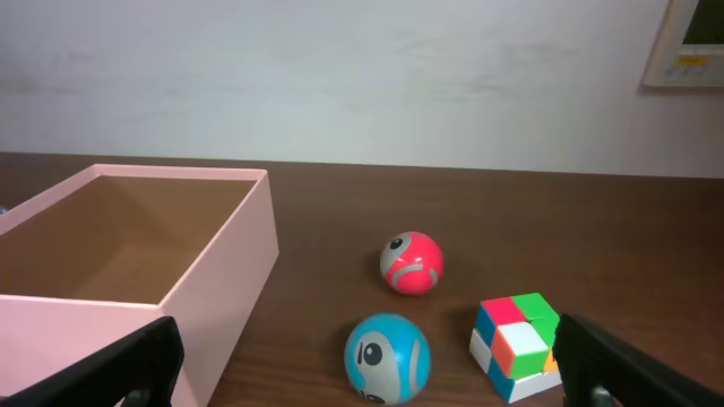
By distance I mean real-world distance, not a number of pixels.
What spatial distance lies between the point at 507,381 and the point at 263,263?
0.767 ft

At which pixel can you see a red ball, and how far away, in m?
(412, 262), 0.327 m

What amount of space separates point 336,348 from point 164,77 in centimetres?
54.3

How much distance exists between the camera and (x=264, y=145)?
2.129 feet

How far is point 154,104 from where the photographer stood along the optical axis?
2.075ft

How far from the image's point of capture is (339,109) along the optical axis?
60.4cm

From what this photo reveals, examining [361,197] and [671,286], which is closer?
[671,286]

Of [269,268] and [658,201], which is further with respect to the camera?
[658,201]

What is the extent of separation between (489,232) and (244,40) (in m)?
0.458

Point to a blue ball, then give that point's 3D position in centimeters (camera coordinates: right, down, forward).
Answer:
[386,356], at (1.7, 9.8, 23.2)

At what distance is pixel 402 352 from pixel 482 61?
0.463 metres

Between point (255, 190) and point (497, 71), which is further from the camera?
point (497, 71)

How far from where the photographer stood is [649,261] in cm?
39.9

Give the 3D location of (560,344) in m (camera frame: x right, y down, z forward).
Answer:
(0.050, 0.035, 0.090)

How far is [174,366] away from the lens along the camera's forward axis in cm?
9.5

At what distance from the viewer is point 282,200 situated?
526 millimetres

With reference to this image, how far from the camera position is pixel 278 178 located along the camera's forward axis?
59.3cm

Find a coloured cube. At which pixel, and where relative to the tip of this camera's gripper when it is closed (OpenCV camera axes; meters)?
(517, 341), offset (0.106, 0.059, 0.149)

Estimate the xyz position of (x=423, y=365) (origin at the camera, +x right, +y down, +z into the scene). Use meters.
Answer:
(0.043, 0.108, 0.241)

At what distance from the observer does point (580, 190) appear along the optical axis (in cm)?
54.7
